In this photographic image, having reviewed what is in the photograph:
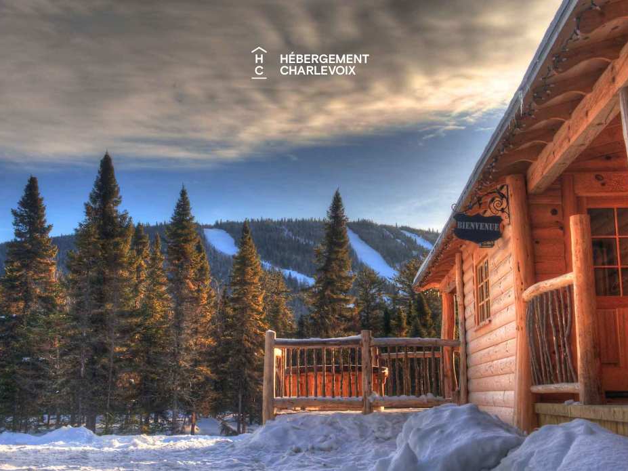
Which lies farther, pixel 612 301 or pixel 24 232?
pixel 24 232

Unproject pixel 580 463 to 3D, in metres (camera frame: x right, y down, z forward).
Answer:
(1.30, 1.10, 2.96)

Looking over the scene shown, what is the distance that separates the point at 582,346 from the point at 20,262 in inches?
1266

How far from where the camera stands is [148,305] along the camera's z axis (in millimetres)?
33569

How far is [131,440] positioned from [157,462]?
3295 mm

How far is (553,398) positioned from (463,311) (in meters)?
4.42

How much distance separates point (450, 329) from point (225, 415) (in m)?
25.9

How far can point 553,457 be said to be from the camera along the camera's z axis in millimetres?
3225

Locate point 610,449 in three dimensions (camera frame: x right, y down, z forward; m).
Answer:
(1.46, 1.05, 2.99)

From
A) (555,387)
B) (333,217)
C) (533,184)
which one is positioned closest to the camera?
(555,387)

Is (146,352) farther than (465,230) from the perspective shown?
Yes

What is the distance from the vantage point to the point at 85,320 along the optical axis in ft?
95.5

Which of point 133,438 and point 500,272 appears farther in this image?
point 133,438

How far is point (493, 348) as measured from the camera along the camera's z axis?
27.2ft

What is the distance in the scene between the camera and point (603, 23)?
4016 millimetres

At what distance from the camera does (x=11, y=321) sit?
30734 mm

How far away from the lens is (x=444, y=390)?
1061 centimetres

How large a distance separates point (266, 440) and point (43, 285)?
2742 centimetres

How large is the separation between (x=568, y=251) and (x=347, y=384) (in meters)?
7.96

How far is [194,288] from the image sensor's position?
3374cm

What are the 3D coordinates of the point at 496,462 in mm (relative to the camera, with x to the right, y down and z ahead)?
(1165, 1445, 3876)

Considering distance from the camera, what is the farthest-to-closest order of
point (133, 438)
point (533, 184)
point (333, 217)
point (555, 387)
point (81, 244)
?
point (333, 217)
point (81, 244)
point (133, 438)
point (533, 184)
point (555, 387)

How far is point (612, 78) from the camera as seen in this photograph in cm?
468
